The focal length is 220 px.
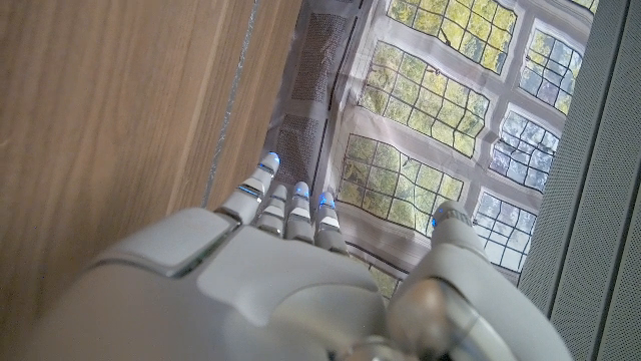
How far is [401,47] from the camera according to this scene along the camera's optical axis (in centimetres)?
54.9

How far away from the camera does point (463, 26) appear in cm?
57.5

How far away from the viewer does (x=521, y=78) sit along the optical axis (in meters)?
0.615

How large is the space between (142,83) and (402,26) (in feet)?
1.935

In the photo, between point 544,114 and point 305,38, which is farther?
point 544,114

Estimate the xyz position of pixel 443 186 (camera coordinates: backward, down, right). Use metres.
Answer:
(-0.588, -0.006, 0.314)

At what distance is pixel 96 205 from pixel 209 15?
0.196m

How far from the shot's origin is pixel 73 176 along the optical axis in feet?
0.466

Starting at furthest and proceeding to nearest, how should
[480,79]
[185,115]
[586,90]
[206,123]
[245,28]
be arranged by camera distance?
[586,90] > [480,79] > [245,28] > [206,123] > [185,115]

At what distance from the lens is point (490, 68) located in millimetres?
597

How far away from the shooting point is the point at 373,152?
1.757 ft

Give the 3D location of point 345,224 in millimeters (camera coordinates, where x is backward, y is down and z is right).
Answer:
(-585, 87, 54)

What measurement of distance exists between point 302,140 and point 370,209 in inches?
9.13

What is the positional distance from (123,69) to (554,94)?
944 mm

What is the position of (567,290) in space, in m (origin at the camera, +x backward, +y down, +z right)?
(-1.114, 0.471, 1.216)

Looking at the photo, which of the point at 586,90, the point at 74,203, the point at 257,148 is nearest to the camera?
the point at 74,203

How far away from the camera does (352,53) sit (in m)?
0.547

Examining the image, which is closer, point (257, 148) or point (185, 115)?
point (185, 115)

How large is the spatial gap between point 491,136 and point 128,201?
2.525 ft

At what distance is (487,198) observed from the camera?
24.20 inches

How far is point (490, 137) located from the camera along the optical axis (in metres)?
0.613

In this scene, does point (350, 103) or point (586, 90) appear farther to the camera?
point (586, 90)

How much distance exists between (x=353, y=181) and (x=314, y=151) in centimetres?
11.8
